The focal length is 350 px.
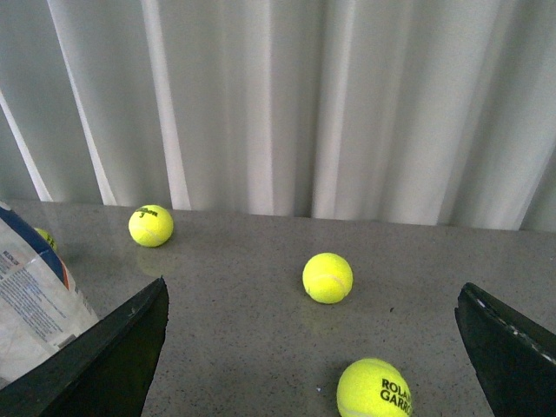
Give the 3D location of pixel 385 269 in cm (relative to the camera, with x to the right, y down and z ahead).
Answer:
(16.8, 9.0, 54.2)

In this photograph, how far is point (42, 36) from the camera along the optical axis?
1.809ft

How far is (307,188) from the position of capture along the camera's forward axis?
26.64 inches

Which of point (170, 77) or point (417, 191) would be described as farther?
point (417, 191)

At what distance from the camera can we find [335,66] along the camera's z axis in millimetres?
531

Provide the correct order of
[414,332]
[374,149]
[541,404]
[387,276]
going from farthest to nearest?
[374,149] → [387,276] → [414,332] → [541,404]

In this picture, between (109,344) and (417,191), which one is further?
(417,191)

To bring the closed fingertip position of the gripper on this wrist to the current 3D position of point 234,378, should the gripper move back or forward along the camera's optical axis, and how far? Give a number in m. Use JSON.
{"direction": "forward", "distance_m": 0.276}

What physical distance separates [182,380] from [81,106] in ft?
1.569

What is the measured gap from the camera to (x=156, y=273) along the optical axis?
527mm

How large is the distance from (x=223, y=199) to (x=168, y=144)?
158 mm

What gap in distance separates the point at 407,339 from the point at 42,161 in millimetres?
709

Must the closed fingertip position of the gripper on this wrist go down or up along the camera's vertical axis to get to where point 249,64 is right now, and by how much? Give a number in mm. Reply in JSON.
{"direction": "up", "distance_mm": 254}

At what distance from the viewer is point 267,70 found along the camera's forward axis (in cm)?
52.8

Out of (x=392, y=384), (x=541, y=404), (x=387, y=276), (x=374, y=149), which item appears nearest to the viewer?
(x=541, y=404)

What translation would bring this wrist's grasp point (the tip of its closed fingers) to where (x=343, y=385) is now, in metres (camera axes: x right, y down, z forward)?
(0.051, 0.134, 0.212)

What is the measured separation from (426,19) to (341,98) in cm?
15.9

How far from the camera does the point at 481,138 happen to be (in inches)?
23.91

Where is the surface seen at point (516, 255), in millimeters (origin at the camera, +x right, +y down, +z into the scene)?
(404, 73, 582)

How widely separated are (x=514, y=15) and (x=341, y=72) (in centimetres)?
25.2

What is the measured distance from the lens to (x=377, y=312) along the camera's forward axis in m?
0.464

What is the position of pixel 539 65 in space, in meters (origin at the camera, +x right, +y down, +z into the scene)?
(0.389, -0.219, 0.510)

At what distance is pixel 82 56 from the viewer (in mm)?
545

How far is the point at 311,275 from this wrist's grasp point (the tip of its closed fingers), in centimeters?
36.1

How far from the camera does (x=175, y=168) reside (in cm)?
63.6

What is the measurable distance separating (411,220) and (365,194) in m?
0.106

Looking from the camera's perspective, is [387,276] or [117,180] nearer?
[387,276]
